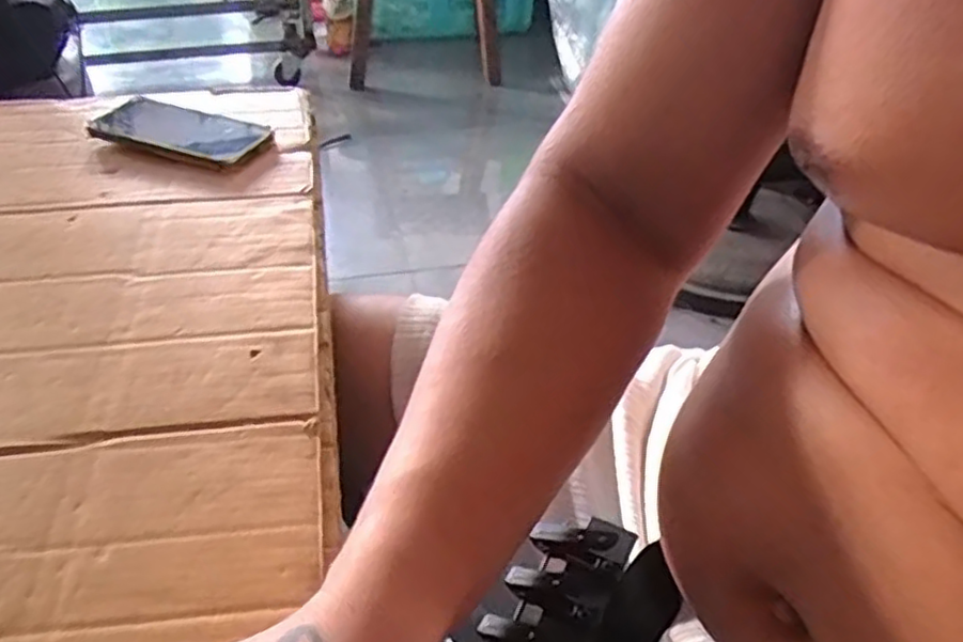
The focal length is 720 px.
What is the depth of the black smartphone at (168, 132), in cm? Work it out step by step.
Opposite edges: (101, 115), (258, 151)
Physical size across the view ≈ 14.5 cm
Size in pixels = √((258 - 101)² + (151 - 115)²) = 161 px
Depth = focal length · physical size / size in pixels = 720 · 14.5 / 161 = 64.8 cm
